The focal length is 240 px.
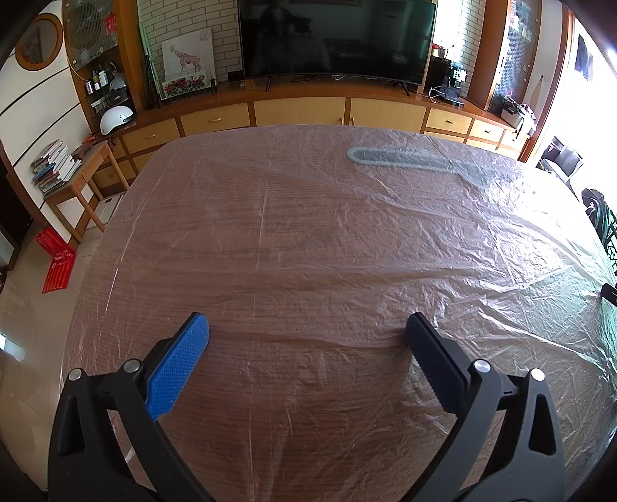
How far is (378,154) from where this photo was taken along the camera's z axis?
19.2cm

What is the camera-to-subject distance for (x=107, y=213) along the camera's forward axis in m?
1.234

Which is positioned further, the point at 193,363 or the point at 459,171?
the point at 459,171

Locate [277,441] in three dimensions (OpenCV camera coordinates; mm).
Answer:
(-12, 79, 76)

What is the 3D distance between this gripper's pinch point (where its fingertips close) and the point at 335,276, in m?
0.029

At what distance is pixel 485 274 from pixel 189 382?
0.594 ft

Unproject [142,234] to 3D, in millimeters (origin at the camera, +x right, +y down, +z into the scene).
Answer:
(-117, -14, 141)

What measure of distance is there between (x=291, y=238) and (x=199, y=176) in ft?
0.340

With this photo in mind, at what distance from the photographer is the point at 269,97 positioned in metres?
1.111

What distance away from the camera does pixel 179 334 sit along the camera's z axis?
0.082 meters

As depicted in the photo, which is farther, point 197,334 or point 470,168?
point 470,168

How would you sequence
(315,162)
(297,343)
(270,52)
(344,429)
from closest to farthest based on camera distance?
(344,429) < (297,343) < (315,162) < (270,52)

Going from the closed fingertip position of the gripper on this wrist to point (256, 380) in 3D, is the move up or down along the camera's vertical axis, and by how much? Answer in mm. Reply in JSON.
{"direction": "down", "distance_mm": 21}

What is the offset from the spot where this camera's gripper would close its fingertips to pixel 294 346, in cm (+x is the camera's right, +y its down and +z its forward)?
(-0.5, 0.8, -2.9)

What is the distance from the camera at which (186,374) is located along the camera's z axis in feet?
0.261

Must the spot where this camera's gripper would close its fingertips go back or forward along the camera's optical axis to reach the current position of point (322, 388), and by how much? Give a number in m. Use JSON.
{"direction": "back", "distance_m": 0.040}

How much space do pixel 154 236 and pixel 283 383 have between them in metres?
0.126

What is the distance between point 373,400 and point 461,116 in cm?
191.9

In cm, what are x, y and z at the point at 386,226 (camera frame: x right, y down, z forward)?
(5.1, -1.7, 14.3)

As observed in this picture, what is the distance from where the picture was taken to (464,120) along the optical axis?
1.260 metres

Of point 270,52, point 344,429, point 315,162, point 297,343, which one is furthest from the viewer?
point 270,52

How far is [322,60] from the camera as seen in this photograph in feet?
3.649

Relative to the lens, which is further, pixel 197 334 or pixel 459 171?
pixel 459 171

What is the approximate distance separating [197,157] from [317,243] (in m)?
0.149

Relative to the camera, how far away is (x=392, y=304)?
0.113m

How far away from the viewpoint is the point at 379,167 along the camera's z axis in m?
0.180

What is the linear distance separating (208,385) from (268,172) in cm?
15.0
